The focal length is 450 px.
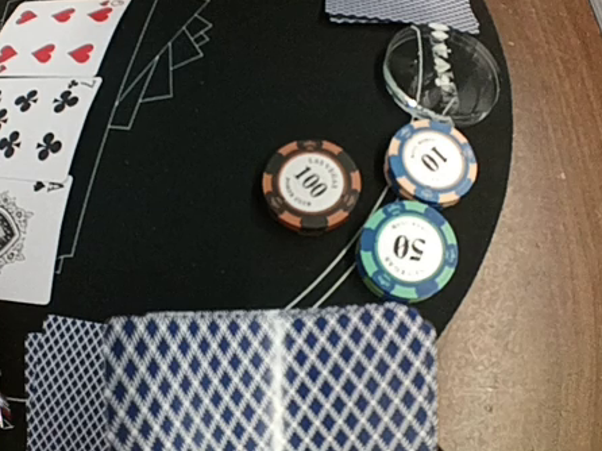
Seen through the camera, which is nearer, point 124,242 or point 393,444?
point 393,444

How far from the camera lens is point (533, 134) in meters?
0.208

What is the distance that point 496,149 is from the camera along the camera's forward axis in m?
0.202

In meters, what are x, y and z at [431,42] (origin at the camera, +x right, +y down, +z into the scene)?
(0.068, -0.094, 0.216)

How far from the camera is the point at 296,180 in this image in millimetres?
183

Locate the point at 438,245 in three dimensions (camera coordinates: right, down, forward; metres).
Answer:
(0.054, 0.008, 0.175)

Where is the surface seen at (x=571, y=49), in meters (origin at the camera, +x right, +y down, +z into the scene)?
(0.166, -0.107, 0.231)

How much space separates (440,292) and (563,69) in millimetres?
159

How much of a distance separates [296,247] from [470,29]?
0.157 m

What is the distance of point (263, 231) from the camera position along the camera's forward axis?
0.609 ft

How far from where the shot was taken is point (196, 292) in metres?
0.177

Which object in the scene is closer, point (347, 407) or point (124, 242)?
point (347, 407)

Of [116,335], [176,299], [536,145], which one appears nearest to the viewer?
[116,335]

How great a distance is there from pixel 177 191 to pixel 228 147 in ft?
0.098

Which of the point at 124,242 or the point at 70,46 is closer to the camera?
the point at 124,242

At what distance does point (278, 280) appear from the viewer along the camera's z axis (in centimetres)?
17.9

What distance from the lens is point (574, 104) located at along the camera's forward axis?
0.710ft

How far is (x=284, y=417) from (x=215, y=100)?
0.170 m

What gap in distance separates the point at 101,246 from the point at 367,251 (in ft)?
0.366

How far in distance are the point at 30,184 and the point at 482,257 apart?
21.1 cm

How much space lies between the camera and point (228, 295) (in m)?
0.177

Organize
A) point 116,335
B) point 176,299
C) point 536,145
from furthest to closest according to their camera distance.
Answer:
point 536,145, point 176,299, point 116,335

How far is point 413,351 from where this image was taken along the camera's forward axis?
2.92 inches
